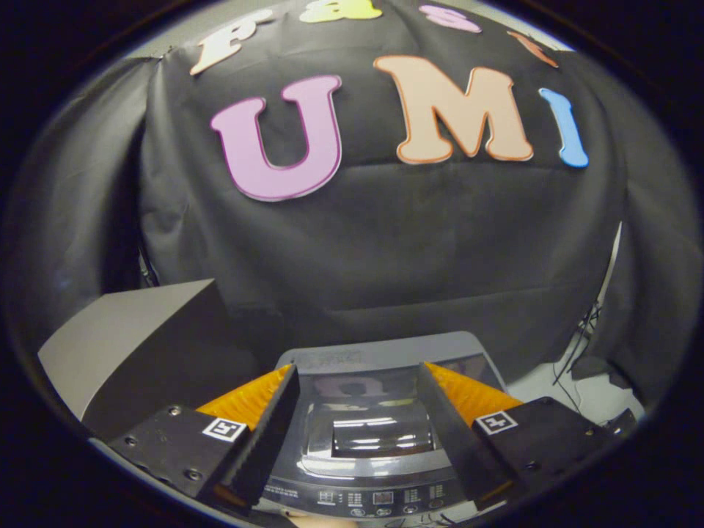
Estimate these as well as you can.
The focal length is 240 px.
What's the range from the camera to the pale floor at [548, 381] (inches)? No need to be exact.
The depth is 26 in.
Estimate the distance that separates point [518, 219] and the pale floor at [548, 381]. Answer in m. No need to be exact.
Straight line: 0.89 m.
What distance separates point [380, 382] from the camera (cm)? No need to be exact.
It's 33 cm away.
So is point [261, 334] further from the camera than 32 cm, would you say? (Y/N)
Y
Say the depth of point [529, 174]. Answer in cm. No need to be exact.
39 cm.
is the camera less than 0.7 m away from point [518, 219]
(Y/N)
Y
